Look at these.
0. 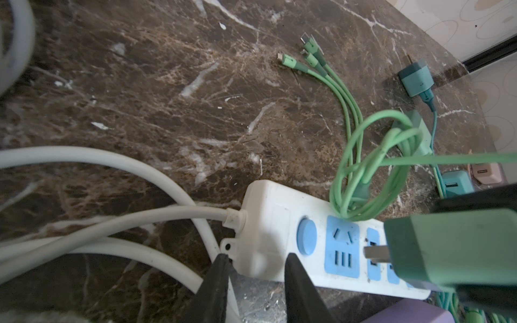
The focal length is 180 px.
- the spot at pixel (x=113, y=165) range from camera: 94 mm
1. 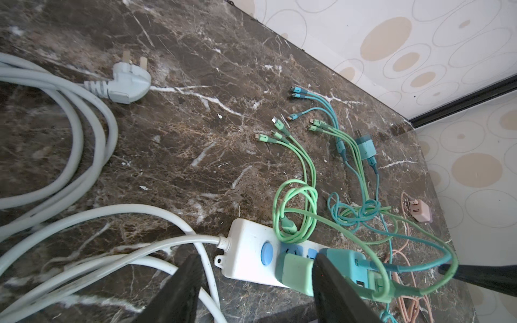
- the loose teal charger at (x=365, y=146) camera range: 379 mm
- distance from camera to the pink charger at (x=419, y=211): 438 mm
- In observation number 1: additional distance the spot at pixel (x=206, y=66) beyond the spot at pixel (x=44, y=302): 139 mm
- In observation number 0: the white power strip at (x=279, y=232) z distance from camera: 104 mm
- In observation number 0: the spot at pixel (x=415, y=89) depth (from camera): 289 mm
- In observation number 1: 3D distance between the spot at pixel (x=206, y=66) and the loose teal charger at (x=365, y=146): 337 mm
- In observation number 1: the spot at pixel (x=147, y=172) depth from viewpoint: 180 mm
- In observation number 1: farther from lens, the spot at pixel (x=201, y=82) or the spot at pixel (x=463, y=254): The spot at pixel (x=463, y=254)
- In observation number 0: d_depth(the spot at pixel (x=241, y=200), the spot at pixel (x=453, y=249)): 57 mm
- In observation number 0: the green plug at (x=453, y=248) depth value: 73 mm
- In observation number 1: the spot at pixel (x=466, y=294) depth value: 485 mm
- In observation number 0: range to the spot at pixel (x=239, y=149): 138 mm
